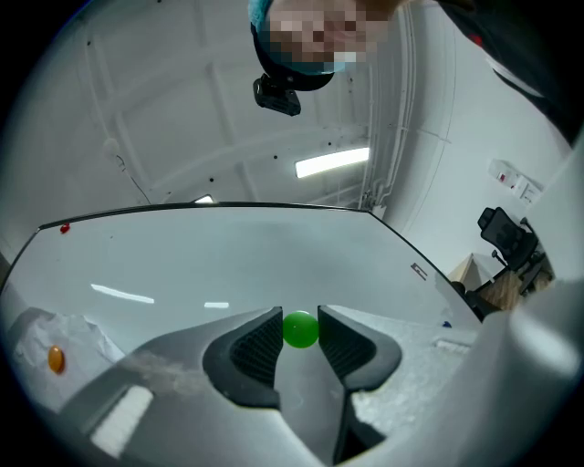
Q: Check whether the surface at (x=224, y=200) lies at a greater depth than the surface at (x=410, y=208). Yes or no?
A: No.
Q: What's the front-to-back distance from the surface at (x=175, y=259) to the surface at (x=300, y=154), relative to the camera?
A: 200 centimetres.
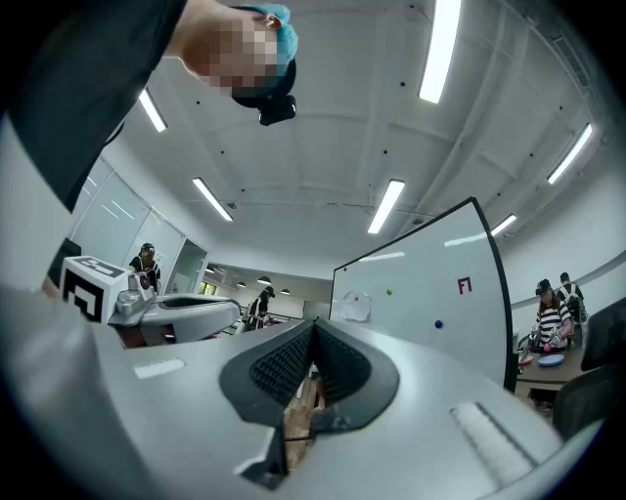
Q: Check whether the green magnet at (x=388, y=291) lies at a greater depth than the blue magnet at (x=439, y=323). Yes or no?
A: Yes.
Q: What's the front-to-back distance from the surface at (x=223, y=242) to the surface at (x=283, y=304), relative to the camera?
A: 71 centimetres.
